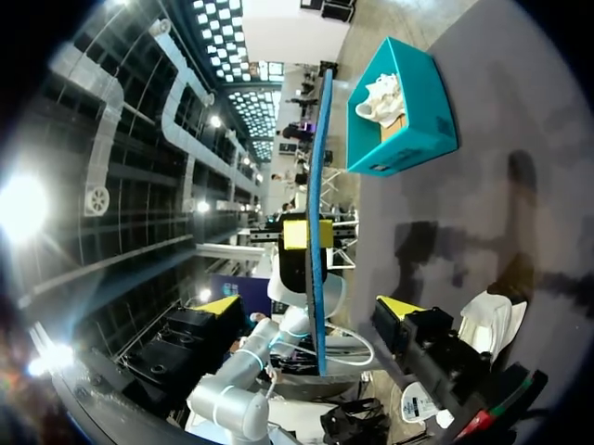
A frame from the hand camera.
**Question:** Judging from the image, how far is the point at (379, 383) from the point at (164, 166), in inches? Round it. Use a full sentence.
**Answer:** The actual distance between the point at (379, 383) and the point at (164, 166) is close to 269 in.

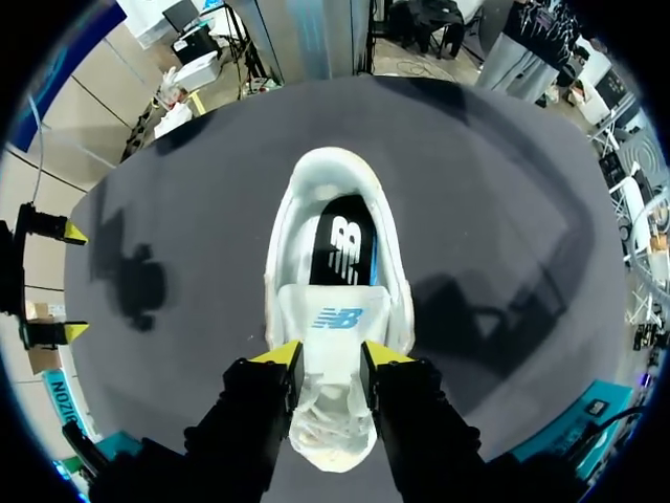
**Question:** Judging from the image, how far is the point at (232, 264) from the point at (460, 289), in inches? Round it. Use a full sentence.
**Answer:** The actual distance between the point at (232, 264) and the point at (460, 289) is close to 10 in.

